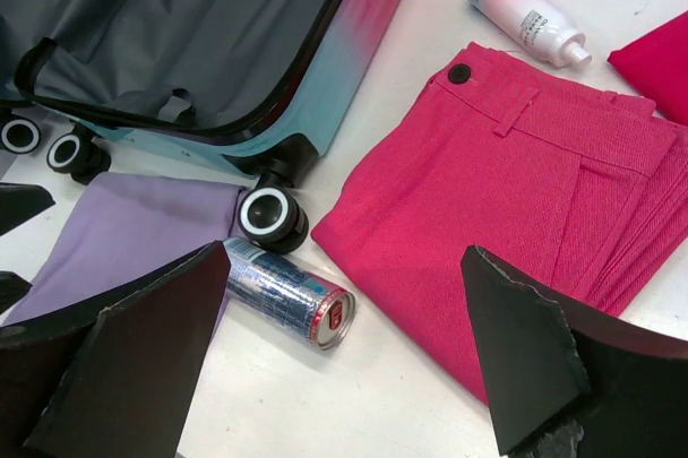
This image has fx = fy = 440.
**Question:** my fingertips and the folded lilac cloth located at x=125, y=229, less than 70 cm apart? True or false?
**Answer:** true

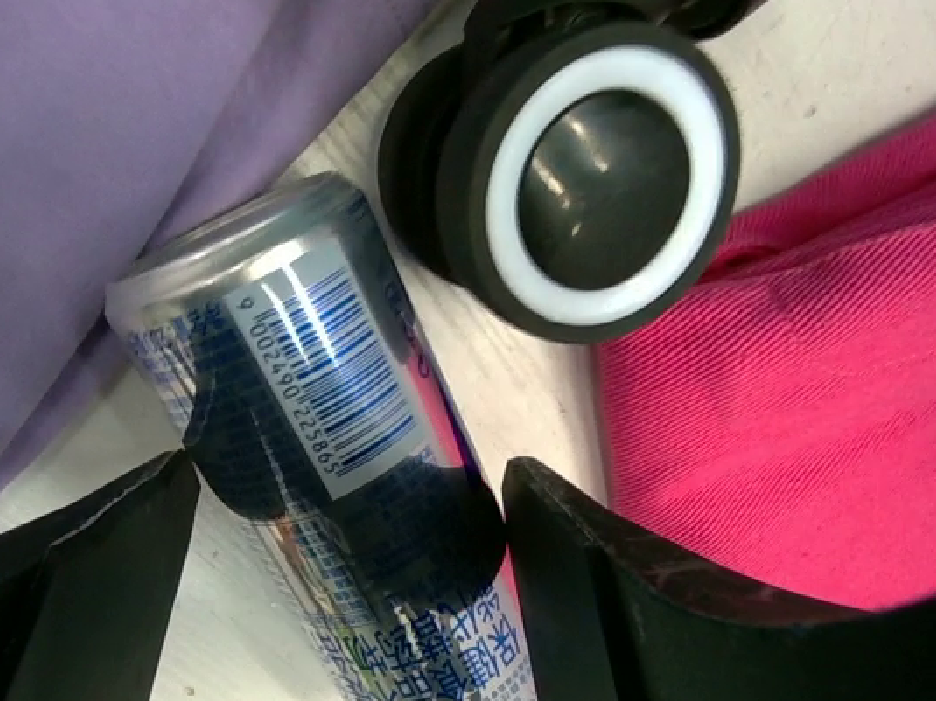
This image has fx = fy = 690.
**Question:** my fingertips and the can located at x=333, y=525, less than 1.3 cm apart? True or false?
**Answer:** false

